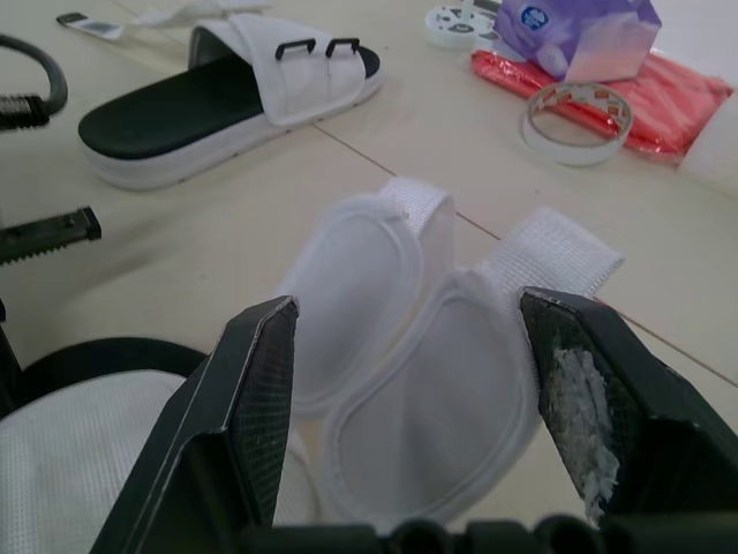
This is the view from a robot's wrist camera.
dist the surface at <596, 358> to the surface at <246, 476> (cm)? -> 5.5 centimeters
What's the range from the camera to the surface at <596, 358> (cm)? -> 6.8 centimeters
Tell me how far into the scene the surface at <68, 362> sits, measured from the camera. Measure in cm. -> 19.0 centimeters
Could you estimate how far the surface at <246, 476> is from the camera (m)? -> 0.063 meters
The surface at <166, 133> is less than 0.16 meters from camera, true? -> no
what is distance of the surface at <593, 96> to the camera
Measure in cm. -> 37.4 centimeters
